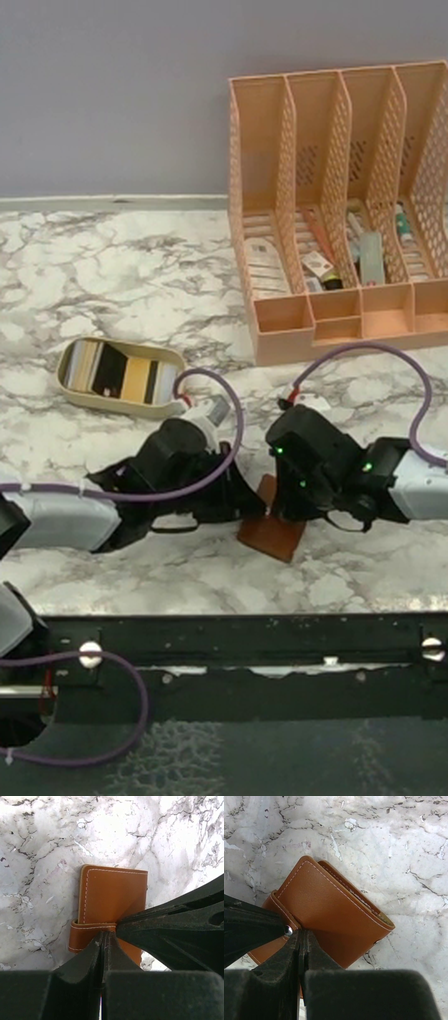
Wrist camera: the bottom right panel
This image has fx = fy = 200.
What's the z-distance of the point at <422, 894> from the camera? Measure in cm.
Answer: 14 cm
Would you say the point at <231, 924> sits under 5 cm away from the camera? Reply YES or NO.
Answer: NO
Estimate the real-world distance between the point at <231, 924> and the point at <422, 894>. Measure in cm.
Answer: 12 cm
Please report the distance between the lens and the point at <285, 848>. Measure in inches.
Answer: 6 in
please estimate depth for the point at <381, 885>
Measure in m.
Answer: 0.14 m
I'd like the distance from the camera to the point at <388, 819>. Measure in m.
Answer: 0.13 m
